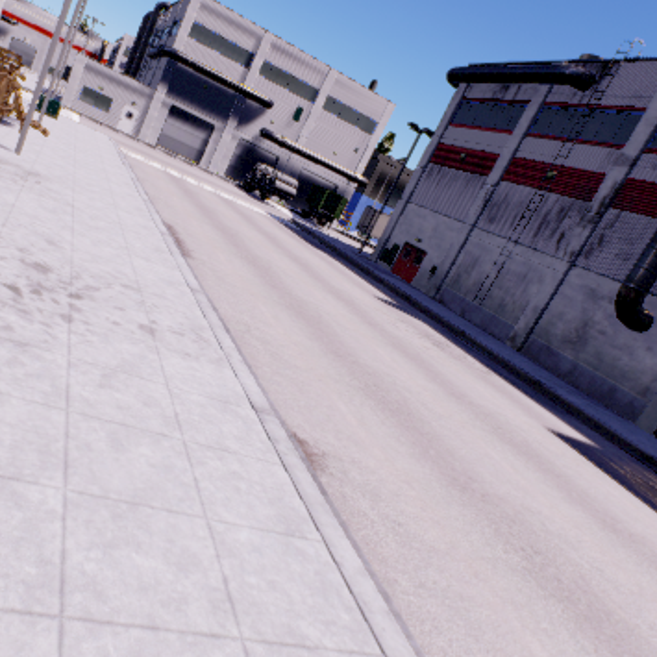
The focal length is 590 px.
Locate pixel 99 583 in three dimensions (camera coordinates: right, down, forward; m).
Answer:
(-1.55, 1.71, 3.78)

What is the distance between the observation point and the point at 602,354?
27.9 m

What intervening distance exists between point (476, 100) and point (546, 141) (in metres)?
8.41

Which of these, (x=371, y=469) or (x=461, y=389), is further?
(x=461, y=389)

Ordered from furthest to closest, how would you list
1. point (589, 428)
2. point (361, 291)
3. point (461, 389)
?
point (361, 291), point (589, 428), point (461, 389)

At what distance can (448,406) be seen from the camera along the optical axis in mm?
14558

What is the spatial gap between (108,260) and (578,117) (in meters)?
29.4

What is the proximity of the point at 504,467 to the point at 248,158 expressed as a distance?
58.1 m

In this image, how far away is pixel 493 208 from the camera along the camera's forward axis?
3655 centimetres

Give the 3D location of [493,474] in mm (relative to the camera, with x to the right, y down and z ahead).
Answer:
(2878, 2645, 11239)

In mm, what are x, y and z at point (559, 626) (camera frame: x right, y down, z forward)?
(2549, 3375, 7144)

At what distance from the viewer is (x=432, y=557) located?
711 centimetres

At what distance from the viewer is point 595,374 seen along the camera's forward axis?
91.3 ft

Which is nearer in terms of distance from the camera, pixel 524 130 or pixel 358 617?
pixel 358 617

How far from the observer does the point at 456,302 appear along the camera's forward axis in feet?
120

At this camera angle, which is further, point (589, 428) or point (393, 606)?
point (589, 428)

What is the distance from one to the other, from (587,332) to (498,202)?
1079 centimetres

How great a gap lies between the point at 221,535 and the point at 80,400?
82.8 inches

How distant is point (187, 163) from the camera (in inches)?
2328

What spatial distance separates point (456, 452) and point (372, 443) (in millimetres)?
2411

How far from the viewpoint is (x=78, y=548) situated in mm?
3967

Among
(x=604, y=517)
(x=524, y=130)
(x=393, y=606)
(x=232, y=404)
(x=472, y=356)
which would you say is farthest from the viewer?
(x=524, y=130)

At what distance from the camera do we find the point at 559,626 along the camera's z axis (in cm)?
714
